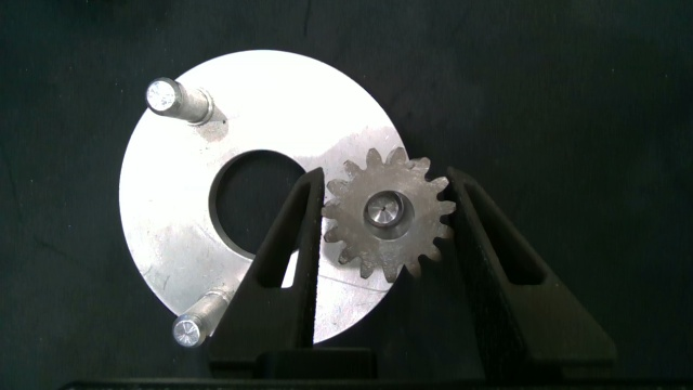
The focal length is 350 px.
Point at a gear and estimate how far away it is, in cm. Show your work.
Pixel: (386, 209)
Edges: (388, 156), (388, 281)
Span in pixels = 281 - 156 = 125 px
Actual span ~ 3.8 cm
Depth = focal length * actual span / span in pixels = 350 * 3.8 / 125 = 10.6 cm
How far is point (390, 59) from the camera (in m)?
0.157
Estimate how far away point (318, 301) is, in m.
0.162
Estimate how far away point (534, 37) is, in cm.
15.2
